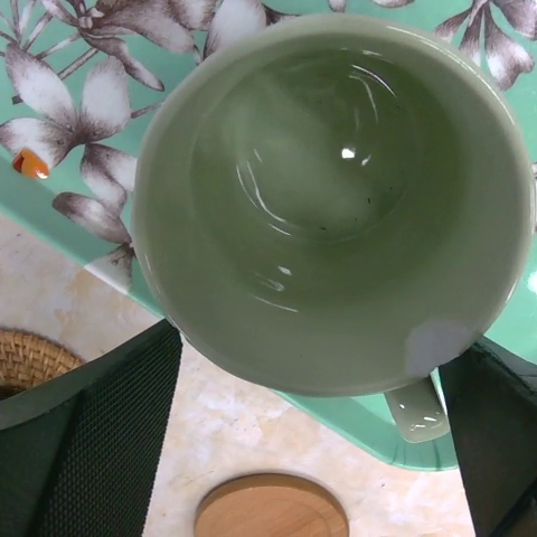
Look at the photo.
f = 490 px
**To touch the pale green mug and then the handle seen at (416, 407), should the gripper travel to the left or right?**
right

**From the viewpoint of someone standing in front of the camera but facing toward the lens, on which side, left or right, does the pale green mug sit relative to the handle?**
right

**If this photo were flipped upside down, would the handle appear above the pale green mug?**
yes

